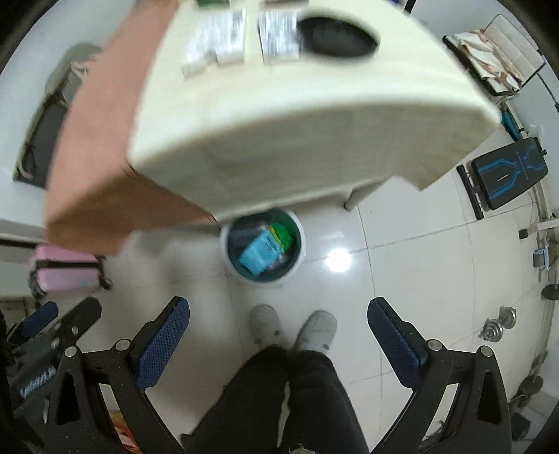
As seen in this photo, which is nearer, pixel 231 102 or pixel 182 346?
pixel 231 102

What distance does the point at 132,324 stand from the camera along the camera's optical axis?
34.76 inches

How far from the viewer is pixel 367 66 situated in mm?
148

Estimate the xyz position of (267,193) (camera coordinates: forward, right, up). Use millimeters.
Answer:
(322, -16, 64)

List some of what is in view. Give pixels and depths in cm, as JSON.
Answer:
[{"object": "slippers", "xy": [264, 323], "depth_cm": 77.6}, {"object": "packet", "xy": [260, 253], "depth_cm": 63.3}]

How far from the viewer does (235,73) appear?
0.161 m

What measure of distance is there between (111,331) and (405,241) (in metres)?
1.614

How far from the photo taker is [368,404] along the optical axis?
2.323ft

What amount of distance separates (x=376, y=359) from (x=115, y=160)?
1.019 meters

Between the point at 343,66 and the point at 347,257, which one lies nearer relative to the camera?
the point at 343,66

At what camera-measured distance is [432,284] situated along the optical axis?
75.3 cm

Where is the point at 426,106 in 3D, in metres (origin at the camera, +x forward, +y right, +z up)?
(0.151, 0.151, 0.133)

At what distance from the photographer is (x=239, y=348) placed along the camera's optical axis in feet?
2.657

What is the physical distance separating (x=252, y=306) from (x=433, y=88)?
0.858 metres

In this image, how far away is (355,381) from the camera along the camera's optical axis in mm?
736

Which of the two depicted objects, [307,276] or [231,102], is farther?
[307,276]

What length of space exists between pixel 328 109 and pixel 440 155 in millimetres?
224

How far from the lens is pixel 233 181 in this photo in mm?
260
